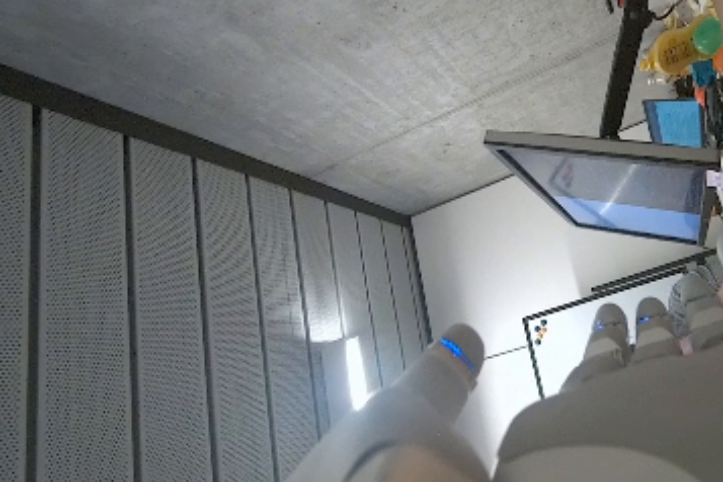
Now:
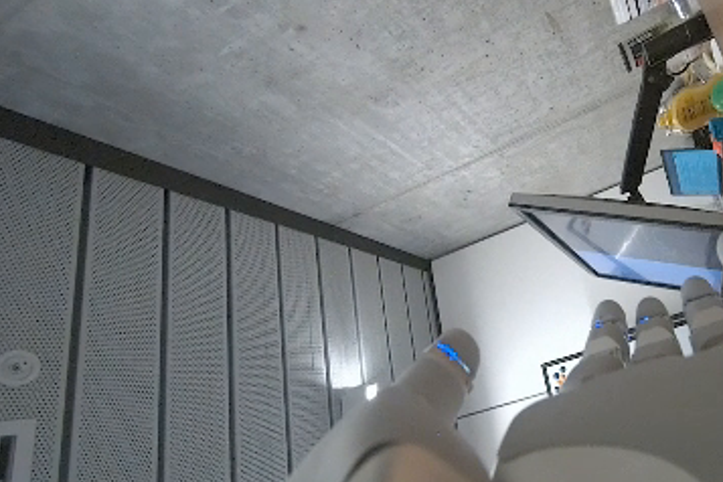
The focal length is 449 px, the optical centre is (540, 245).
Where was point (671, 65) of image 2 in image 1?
[653, 5]
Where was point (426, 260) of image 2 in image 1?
[405, 216]
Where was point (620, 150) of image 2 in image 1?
[602, 97]
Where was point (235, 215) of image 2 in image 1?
[202, 165]
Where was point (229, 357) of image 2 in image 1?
[203, 309]
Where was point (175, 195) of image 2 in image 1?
[134, 141]
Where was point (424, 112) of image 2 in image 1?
[398, 56]
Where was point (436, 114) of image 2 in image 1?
[411, 59]
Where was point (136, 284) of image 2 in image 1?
[98, 233]
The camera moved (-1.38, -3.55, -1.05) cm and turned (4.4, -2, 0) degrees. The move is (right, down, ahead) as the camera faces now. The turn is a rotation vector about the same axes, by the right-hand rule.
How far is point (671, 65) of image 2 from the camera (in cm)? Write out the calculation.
In image 1: (653, 5)
Lens distortion: small, but non-square pixels can throw off triangulation
Depth by eye ~ 137.4 cm
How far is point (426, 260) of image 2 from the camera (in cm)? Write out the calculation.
In image 1: (405, 216)
Lens distortion: small
Without the rotation = (405, 216) rotated by (-4.4, 2, 0) degrees = (422, 251)
Disparity in y = 251 - 260 = -9 px, too small to triangulate
Depth by eye ~ 277.0 cm
